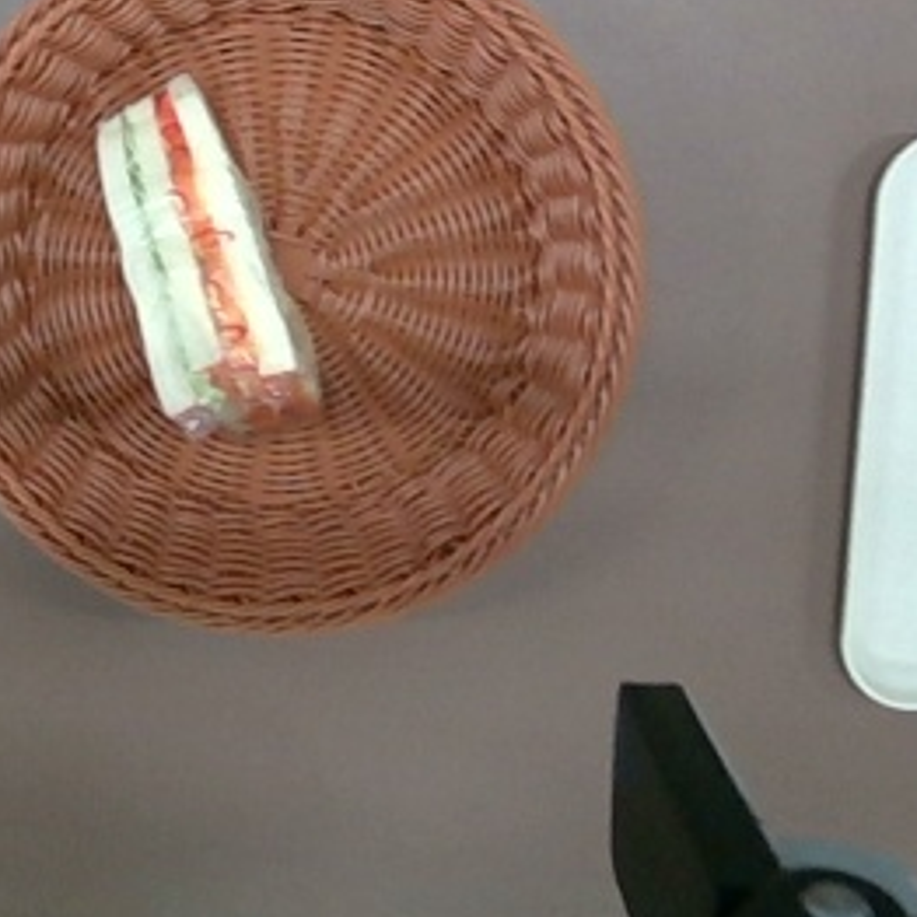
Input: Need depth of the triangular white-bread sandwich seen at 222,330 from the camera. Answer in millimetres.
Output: ~482 millimetres
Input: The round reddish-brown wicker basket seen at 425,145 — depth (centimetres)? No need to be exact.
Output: ~58 centimetres
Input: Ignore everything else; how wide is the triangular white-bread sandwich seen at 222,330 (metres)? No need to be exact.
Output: ~0.05 metres
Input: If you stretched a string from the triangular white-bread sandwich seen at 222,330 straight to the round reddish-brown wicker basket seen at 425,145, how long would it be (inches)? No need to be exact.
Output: ~6 inches
